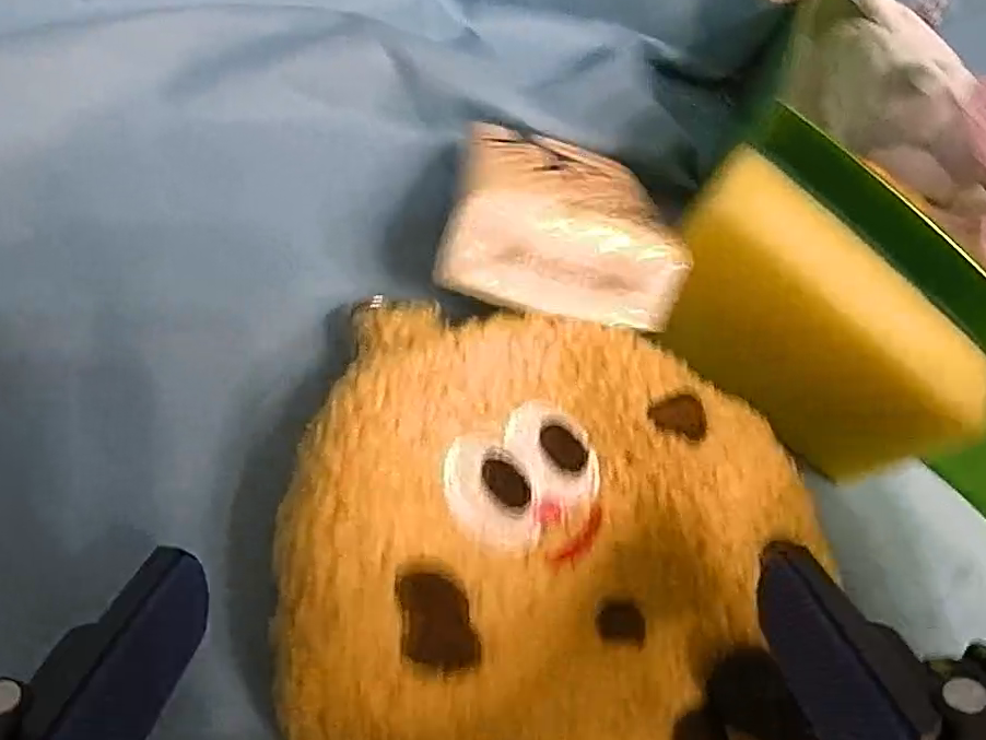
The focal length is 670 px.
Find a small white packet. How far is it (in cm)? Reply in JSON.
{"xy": [553, 228], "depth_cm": 14.6}
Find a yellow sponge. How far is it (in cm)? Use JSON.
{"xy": [790, 313], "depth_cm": 14.8}
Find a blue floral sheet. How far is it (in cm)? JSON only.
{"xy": [67, 21], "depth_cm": 19.1}
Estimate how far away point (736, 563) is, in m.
0.127
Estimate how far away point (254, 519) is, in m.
0.132
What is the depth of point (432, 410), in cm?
12.9
